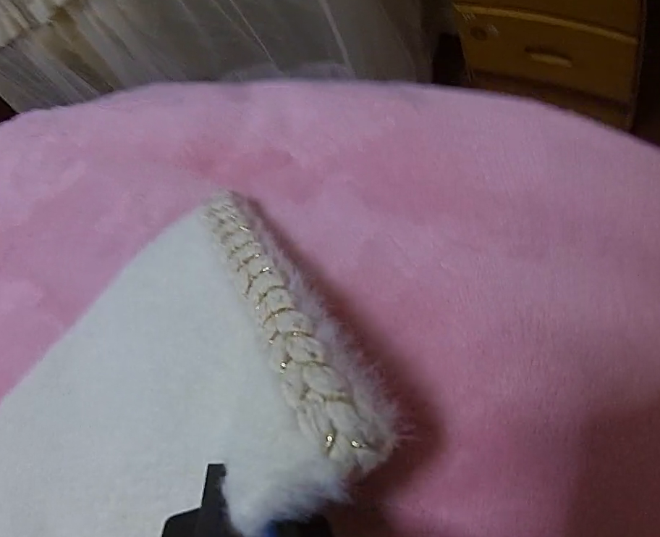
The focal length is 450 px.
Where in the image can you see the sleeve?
(98, 442)

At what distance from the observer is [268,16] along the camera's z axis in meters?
0.748

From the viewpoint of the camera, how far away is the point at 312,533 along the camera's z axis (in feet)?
0.280

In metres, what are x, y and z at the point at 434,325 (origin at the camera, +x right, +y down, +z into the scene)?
(0.031, 0.016, 0.130)

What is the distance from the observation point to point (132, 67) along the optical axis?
951mm

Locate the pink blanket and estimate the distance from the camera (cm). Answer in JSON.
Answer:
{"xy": [532, 297], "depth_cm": 12.6}

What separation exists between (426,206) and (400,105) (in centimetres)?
5.3

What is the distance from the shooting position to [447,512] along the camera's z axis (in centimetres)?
10.2

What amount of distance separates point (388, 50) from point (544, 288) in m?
0.808

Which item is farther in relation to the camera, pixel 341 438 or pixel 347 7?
pixel 347 7

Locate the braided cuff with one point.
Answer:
(294,340)

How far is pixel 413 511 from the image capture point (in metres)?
0.104

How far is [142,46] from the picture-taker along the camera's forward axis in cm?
87.5

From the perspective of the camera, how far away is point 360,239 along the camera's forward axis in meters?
0.153

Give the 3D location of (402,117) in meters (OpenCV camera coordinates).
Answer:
(0.031, -0.062, 0.174)

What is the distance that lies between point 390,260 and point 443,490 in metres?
0.073

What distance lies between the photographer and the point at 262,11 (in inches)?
29.13

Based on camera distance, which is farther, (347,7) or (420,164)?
(347,7)

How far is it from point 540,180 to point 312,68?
31.52 inches
